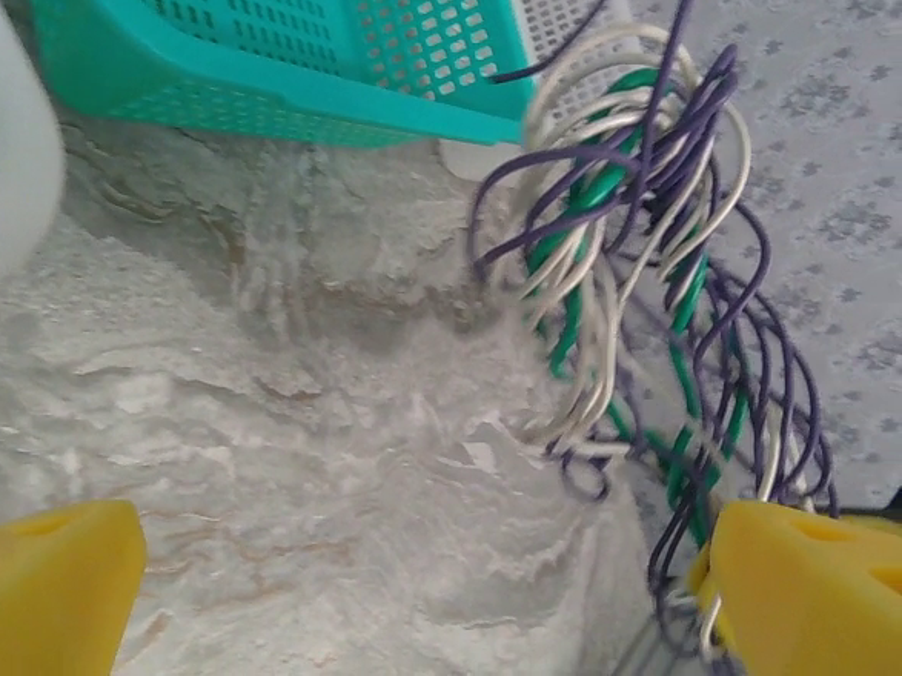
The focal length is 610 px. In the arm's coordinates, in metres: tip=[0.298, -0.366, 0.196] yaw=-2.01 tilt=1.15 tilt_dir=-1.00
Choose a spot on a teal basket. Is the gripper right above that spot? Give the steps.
Teal basket: at (340, 42)
Going straight down, the gripper lands at: (17, 557)
Offset right in the picture ≈ 0.103 m
Offset up in the picture ≈ 0.312 m
Picture right, in the arm's axes = (cos(yaw), sin(yaw)) = (cos(-2.01), sin(-2.01)) = (-0.425, -0.905)
Picture up, in the arm's axes = (-sin(yaw), cos(yaw)) = (0.905, -0.425)
Move = offset right × picture right + offset up × picture up = 0.103 × (-0.425, -0.905) + 0.312 × (0.905, -0.425) = (0.239, -0.226) m
Target = tip + move = (0.298, -0.366) + (0.239, -0.226) = (0.537, -0.592) m
Distance to move = √(0.239² + (-0.226)²) = 0.329 m
Lined up (within 0.02 m)? 0.329 ≥ 0.02, so no
